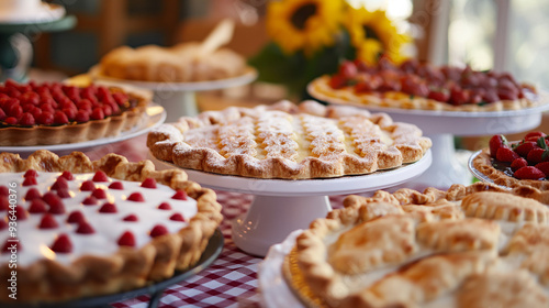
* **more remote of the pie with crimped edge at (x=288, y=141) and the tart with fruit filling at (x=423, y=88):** The tart with fruit filling.
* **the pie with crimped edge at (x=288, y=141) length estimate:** 25 cm.
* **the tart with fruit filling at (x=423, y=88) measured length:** 26 cm.
